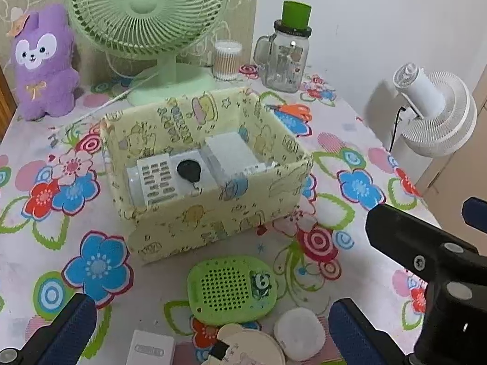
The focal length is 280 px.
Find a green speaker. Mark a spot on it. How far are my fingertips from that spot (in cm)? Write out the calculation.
Where the fingertips would meet: at (210, 289), depth ≈ 13.1 cm
Green speaker: at (230, 290), depth ≈ 28.5 cm
Ahead = object depth − fingertip depth = 28.5 − 13.1 = 15.4 cm
Right of the fingertips ≈ 2.1 cm
Down from the fingertips ≈ 4.2 cm
Distance = √(ahead² + right² + down²) = √(15.4² + 2.1² + 4.2²) = 16.1 cm
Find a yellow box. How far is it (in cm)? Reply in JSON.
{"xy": [207, 188], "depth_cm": 23.8}
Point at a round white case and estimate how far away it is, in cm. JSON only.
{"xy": [299, 333], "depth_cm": 24.5}
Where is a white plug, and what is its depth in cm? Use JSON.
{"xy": [150, 361], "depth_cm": 22.2}
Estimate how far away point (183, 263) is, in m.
0.306
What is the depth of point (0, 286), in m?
0.272
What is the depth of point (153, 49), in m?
0.346
